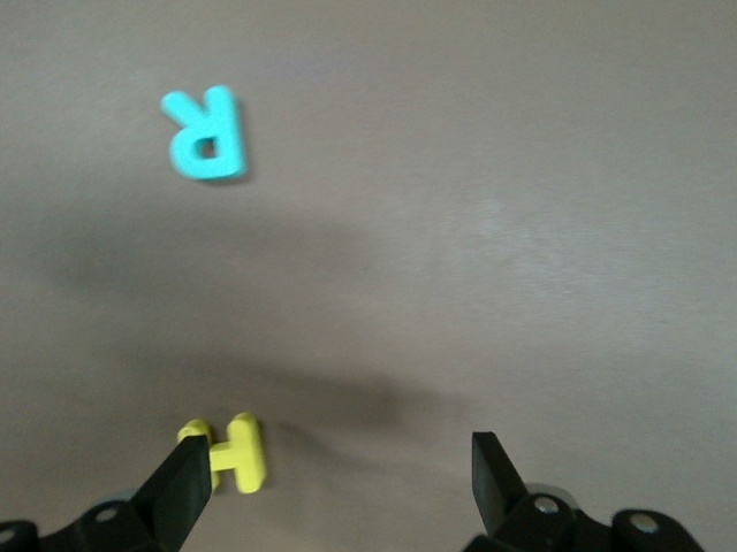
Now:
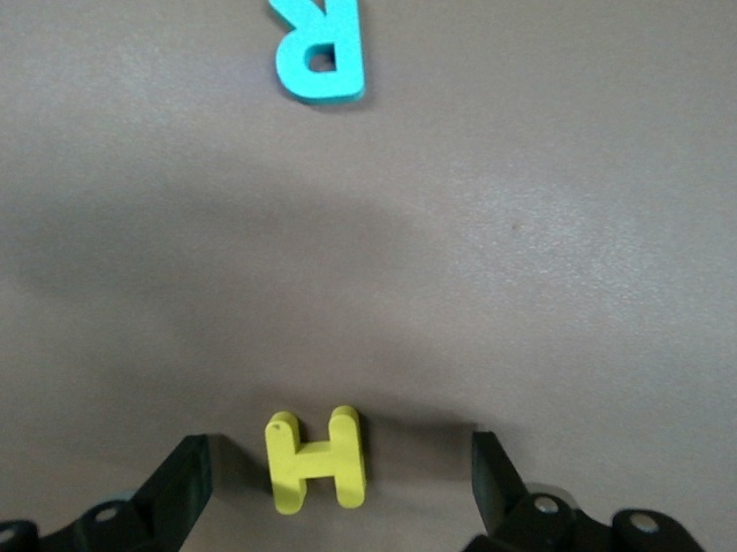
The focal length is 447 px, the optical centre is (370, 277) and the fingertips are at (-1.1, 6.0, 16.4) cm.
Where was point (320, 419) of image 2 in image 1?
[225, 423]
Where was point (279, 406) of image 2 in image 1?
[192, 415]
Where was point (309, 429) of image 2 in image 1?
[216, 432]
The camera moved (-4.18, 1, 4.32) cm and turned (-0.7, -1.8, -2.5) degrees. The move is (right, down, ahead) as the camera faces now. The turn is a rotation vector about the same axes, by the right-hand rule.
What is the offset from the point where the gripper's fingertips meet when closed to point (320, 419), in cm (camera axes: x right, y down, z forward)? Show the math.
Same point in image 1: (225, 423)
Lens distortion: small
With the camera's turn undone = (225, 423) rotated by (0.7, 1.8, 2.5) degrees = (235, 410)
Parallax in x = 235 - 320 = -85 px
Pixels from centre = 235 - 370 = -135 px
Depth = (focal length * move right - pixels from centre * move ahead) / parallax = (447 * (-4.18) - (-135) * 4.32) / (-85) = (-1868.46 - (-583.2)) / (-85) = -1285.26 / (-85) = 15.1 cm
Right of the camera = (x - centre x) * depth / focal length = (320 - 370) * 15.1 / 447 = -1.7 cm
Down from the camera = (y - centre y) * depth / focal length = (419 - 277) * 15.1 / 447 = 4.8 cm
From the fingertips = (right, down, depth) - fingertips = (-1.7, 4.8, 15.1) - (-1.1, 6.0, 16.4) = (-0.6, -1.2, -1.3) cm
If I closed now, would that point be between the fingertips? maybe
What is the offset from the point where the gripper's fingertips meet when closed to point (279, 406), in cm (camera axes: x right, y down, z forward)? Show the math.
Same point in image 1: (192, 415)
Lens distortion: small
With the camera's turn undone = (192, 415) rotated by (0.7, 1.8, 2.5) degrees = (203, 400)
Parallax in x = 203 - 279 = -76 px
Pixels from centre = 203 - 370 = -167 px
Depth = (focal length * move right - pixels from centre * move ahead) / parallax = (447 * (-4.18) - (-167) * 4.32) / (-76) = (-1868.46 - (-721.44)) / (-76) = -1147.02 / (-76) = 15.1 cm
Right of the camera = (x - centre x) * depth / focal length = (279 - 370) * 15.1 / 447 = -3.1 cm
Down from the camera = (y - centre y) * depth / focal length = (406 - 277) * 15.1 / 447 = 4.4 cm
From the fingertips = (right, down, depth) - fingertips = (-3.1, 4.4, 15.1) - (-1.1, 6.0, 16.4) = (-2.0, -1.6, -1.3) cm
If I closed now, would that point be between the fingertips? maybe
